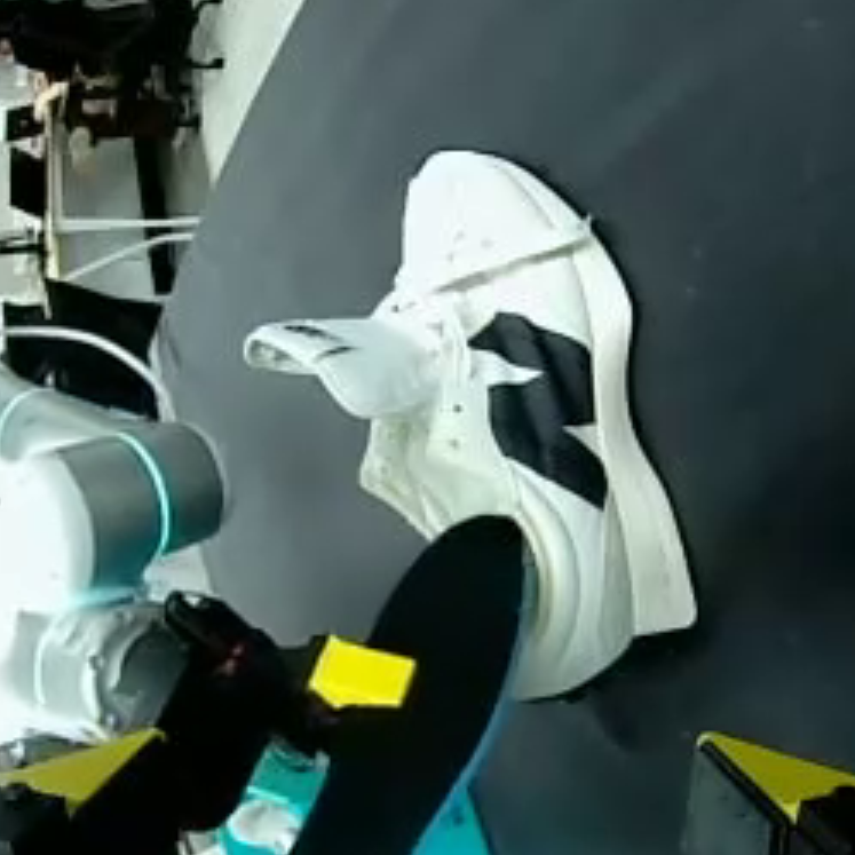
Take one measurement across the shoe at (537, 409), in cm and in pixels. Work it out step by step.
Physical size ≈ 13.8 cm
Endpoints: (405, 517), (629, 335)
Apparent size = sqrt((629 - 405)^2 + (517 - 335)^2) = 289 px
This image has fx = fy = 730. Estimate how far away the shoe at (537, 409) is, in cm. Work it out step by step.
Distance from the camera = focal length * physical size / apparent size = 730 * 13.8 / 289 = 34.9 cm
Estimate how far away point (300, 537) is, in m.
0.726
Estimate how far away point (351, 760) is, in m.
0.276
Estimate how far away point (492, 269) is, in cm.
32.9
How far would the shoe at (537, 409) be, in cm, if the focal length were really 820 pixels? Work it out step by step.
Distance from the camera = focal length * physical size / apparent size = 820 * 13.8 / 289 = 39.2 cm
